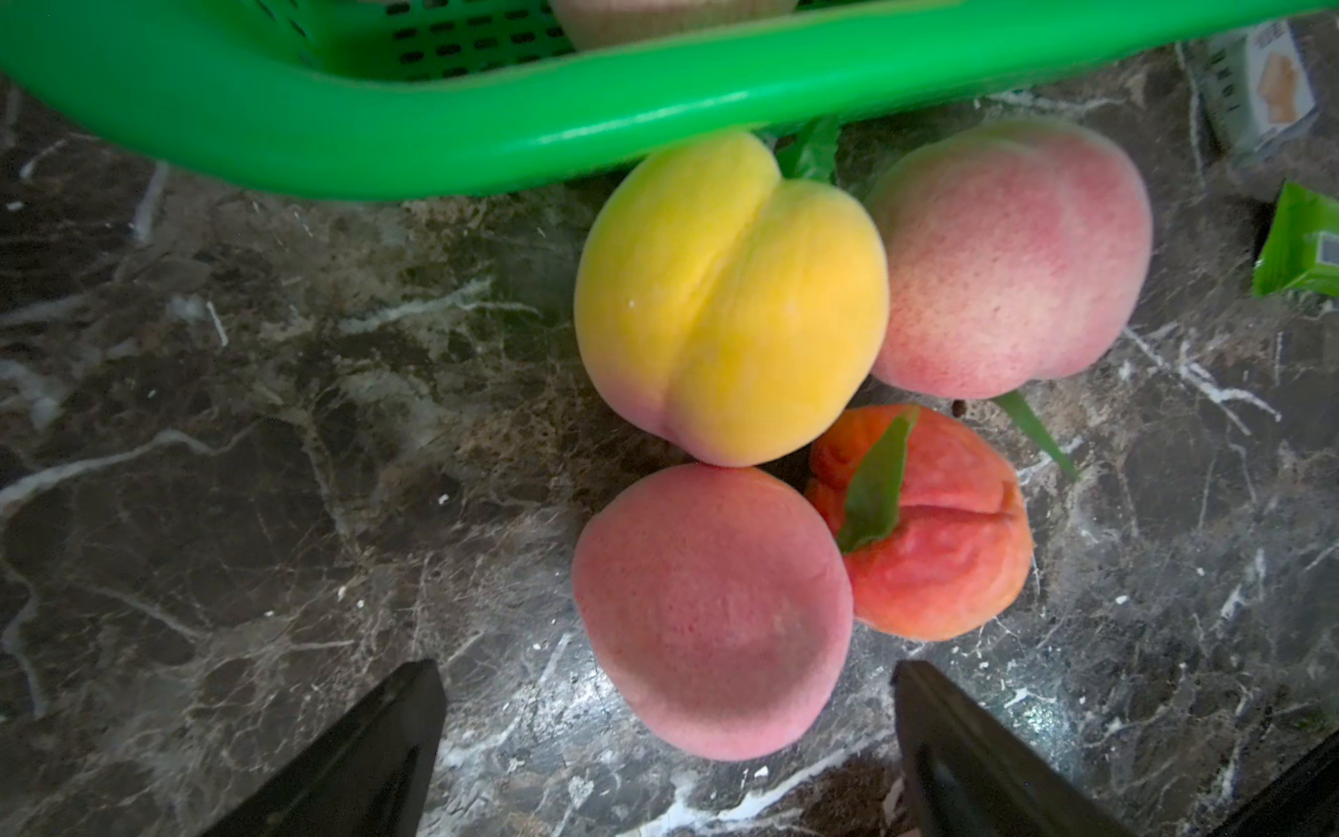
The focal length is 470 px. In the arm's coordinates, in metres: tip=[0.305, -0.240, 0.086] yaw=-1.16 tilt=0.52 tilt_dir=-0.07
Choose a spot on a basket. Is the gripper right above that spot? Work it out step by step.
Basket: at (300, 97)
Spot straight below the gripper: (648, 646)
Error right in the picture ≈ -0.054 m
Error up in the picture ≈ 0.090 m
Picture right, in the arm's axes = (cos(yaw), sin(yaw)) = (cos(-1.16), sin(-1.16)) = (0.399, -0.917)
Picture up, in the arm's axes = (-sin(yaw), cos(yaw)) = (0.917, 0.399)
Move = error right × picture right + error up × picture up = -0.054 × (0.399, -0.917) + 0.090 × (0.917, 0.399) = (0.061, 0.085) m
Goal = tip + move = (0.305, -0.240) + (0.061, 0.085) = (0.366, -0.155) m
Distance to move = √(0.061² + 0.085²) = 0.105 m
Lined up (within 0.02 m)? 0.105 ≥ 0.02, so no
